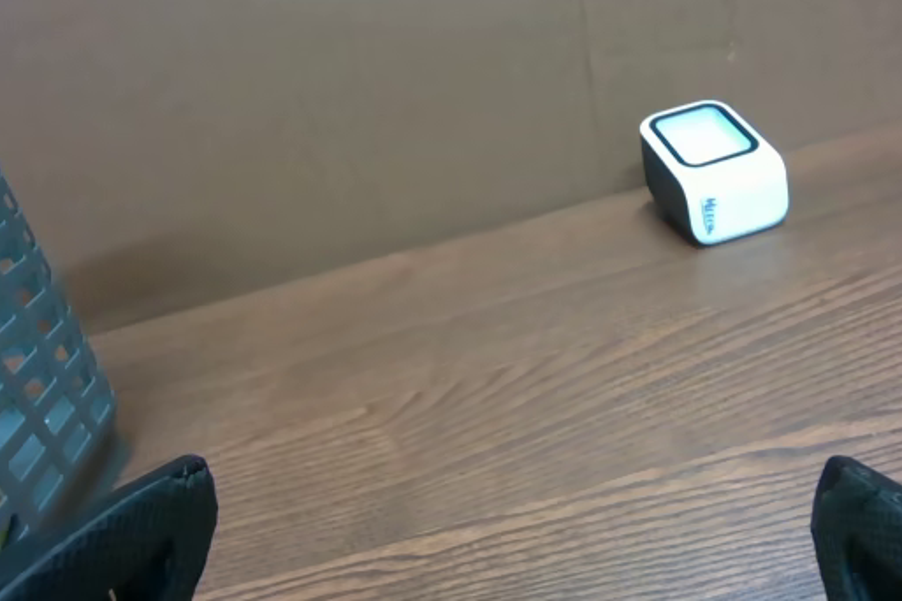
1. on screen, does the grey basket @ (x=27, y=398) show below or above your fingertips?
above
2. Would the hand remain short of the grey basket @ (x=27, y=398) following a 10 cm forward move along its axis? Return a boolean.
true
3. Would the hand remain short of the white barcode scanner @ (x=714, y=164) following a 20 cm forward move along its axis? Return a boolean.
true
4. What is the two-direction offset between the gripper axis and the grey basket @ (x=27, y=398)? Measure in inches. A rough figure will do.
left 11 in; down 5 in
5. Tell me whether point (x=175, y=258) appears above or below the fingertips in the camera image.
above
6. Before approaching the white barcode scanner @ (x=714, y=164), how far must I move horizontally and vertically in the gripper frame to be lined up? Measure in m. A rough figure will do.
right 0.18 m; down 0.05 m
